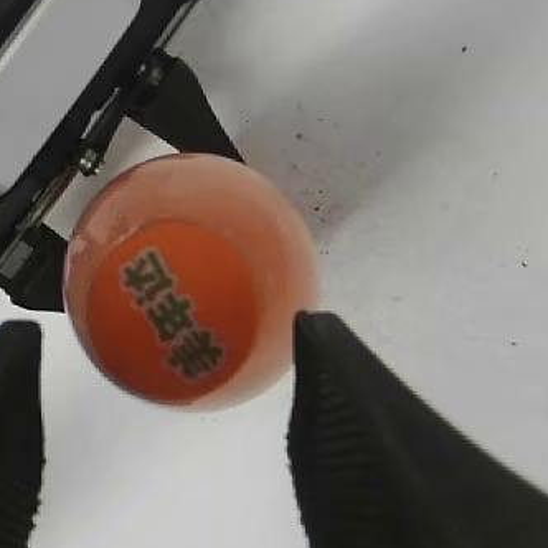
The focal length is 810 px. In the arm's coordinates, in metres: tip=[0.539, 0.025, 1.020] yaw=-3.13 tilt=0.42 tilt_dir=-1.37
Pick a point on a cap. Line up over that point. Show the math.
Cap: pixel (175, 312)
Going straight down, the gripper lands at: (171, 365)
Error right in the picture ≈ 0.001 m
Error up in the picture ≈ 0.008 m
Picture right, in the arm's axes = (cos(yaw), sin(yaw)) = (cos(-3.13), sin(-3.13)) = (-1.000, -0.012)
Picture up, in the arm's axes = (-sin(yaw), cos(yaw)) = (0.012, -1.000)
Move = error right * picture right + error up * picture up = 0.001 * (-1.000, -0.012) + 0.008 * (0.012, -1.000) = (-0.001, -0.008) m
Goal = tip + move = (0.539, 0.025) + (-0.001, -0.008) = (0.538, 0.017) m
Length of the move = sqrt((-0.001)^2 + (-0.008)^2) = 0.008 m
Lined up before the move (within 0.02 m)? 0.008 < 0.02, so yes
